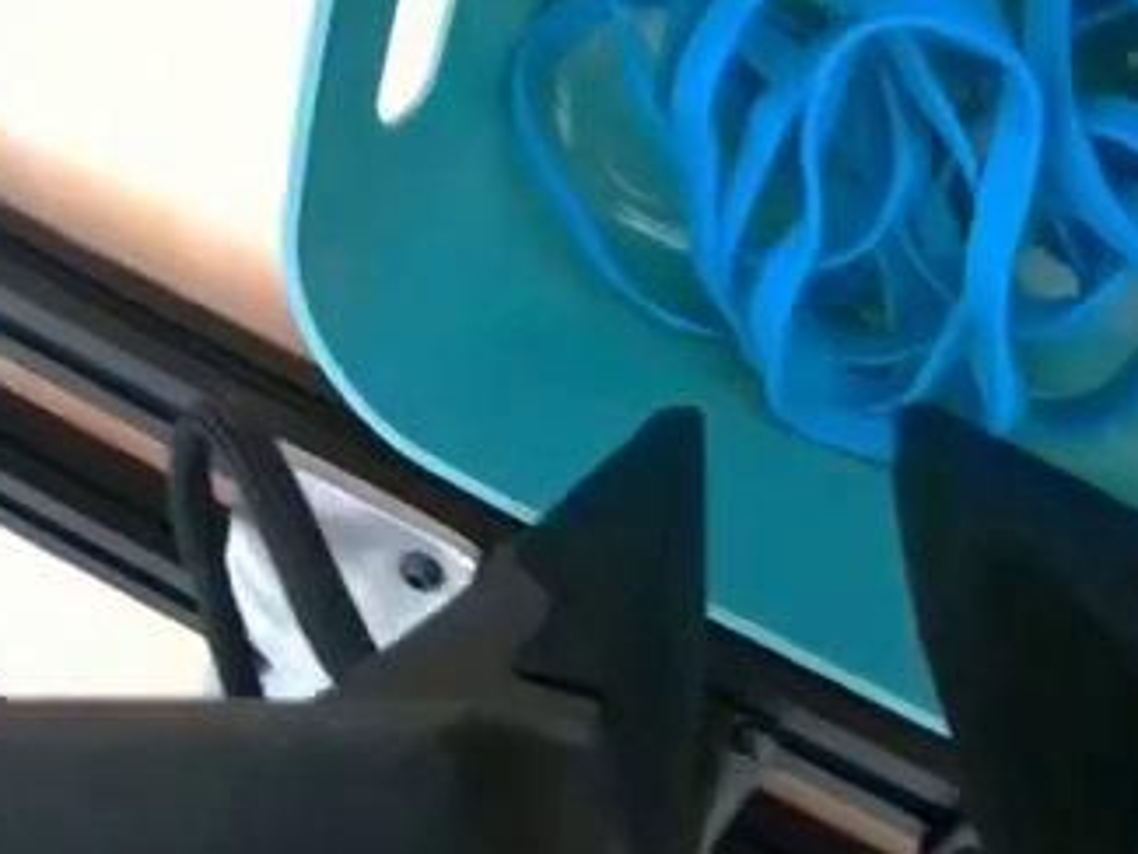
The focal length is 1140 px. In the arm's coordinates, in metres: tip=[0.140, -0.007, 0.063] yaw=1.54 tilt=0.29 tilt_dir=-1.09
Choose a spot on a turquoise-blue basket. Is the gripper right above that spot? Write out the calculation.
Turquoise-blue basket: at (964, 232)
Going straight down, the gripper lands at: (856, 260)
Offset right in the image ≈ 0.013 m
Offset up in the image ≈ 0.002 m
Image right, in the arm's axes = (cos(yaw), sin(yaw)) = (cos(1.54), sin(1.54)) = (0.031, 1.000)
Image up, in the arm's axes = (-sin(yaw), cos(yaw)) = (-1.000, 0.031)
Move = offset right * image right + offset up * image up = 0.013 * (0.031, 1.000) + 0.002 * (-1.000, 0.031) = (-0.002, 0.013) m
Target = tip + move = (0.140, -0.007) + (-0.002, 0.013) = (0.138, 0.006) m
Length of the move = sqrt((-0.002)^2 + 0.013^2) = 0.013 m
Lined up (within 0.02 m)? 0.013 < 0.02, so yes
